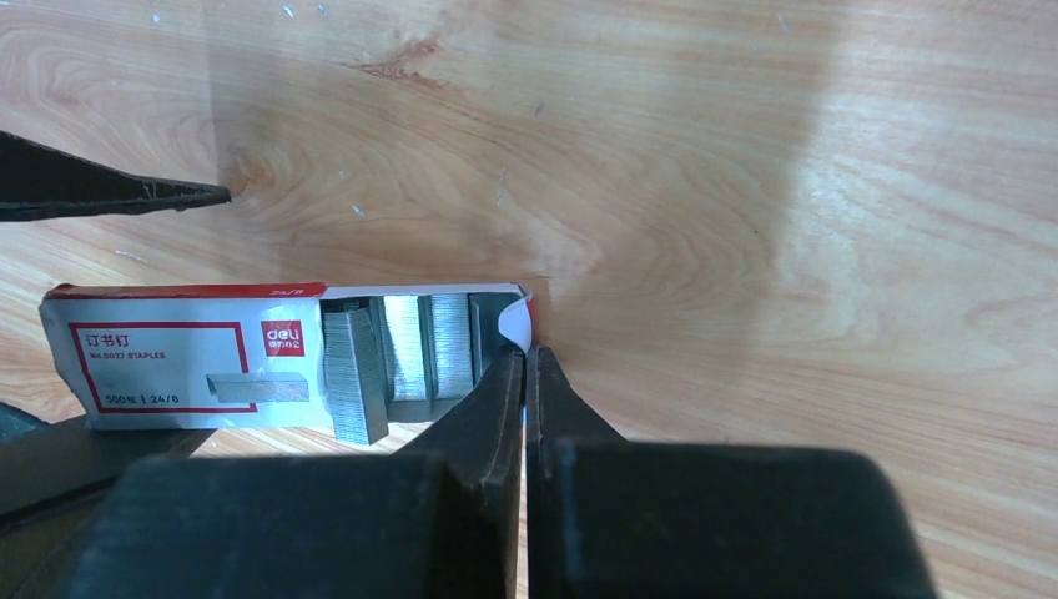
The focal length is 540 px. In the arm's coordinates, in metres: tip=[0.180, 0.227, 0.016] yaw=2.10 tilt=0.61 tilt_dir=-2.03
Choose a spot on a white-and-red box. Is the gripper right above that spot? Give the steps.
White-and-red box: pixel (160, 348)
Where the gripper would land: (510, 352)
Offset right in the image ≈ -0.076 m
Offset up in the image ≈ 0.011 m
Image right, in the arm's axes = (cos(yaw), sin(yaw)) = (cos(2.10), sin(2.10)) = (-0.505, 0.863)
Image up, in the arm's axes = (-sin(yaw), cos(yaw)) = (-0.863, -0.505)
Move = offset right × image right + offset up × image up = -0.076 × (-0.505, 0.863) + 0.011 × (-0.863, -0.505) = (0.029, -0.071) m
Goal = tip + move = (0.180, 0.227) + (0.029, -0.071) = (0.209, 0.156) m
Length of the move = √(0.029² + (-0.071)²) = 0.077 m
Lined up (within 0.02 m)? 0.077 ≥ 0.02, so no
